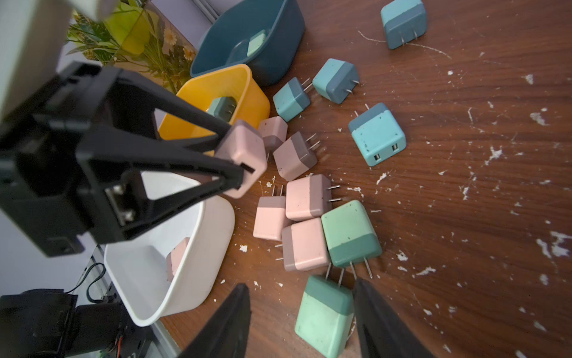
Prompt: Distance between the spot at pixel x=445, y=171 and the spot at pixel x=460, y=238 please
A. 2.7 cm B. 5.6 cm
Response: B

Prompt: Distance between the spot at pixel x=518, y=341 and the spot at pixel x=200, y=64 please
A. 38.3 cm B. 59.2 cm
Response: B

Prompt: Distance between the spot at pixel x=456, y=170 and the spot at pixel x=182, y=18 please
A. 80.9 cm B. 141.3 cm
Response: A

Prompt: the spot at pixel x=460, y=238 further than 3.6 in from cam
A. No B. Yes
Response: B

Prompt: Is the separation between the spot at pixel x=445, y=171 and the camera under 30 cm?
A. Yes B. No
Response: A

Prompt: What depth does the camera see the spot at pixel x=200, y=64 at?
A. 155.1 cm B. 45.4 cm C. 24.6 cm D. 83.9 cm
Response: B

